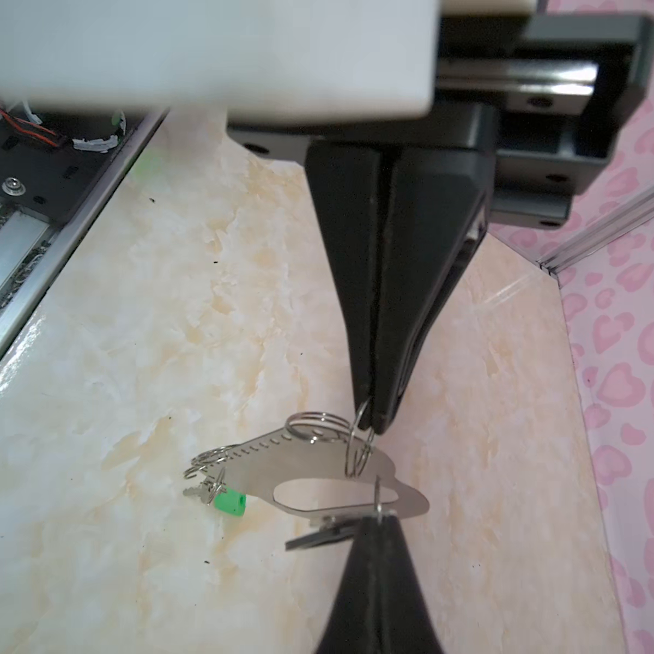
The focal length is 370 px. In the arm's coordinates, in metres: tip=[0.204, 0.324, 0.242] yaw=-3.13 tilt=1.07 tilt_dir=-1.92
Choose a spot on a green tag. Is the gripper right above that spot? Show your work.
Green tag: pixel (232, 507)
Spot straight below the gripper: (200, 541)
Error right in the picture ≈ 0.017 m
Error up in the picture ≈ 0.022 m
Picture right, in the arm's axes = (cos(yaw), sin(yaw)) = (cos(-3.13), sin(-3.13)) = (-1.000, -0.012)
Picture up, in the arm's axes = (-sin(yaw), cos(yaw)) = (0.012, -1.000)
Move = error right × picture right + error up × picture up = 0.017 × (-1.000, -0.012) + 0.022 × (0.012, -1.000) = (-0.017, -0.022) m
Goal = tip + move = (0.204, 0.324) + (-0.017, -0.022) = (0.187, 0.302) m
Length of the move = √((-0.017)² + (-0.022)²) = 0.028 m
Lined up (within 0.02 m)? 0.028 ≥ 0.02, so no
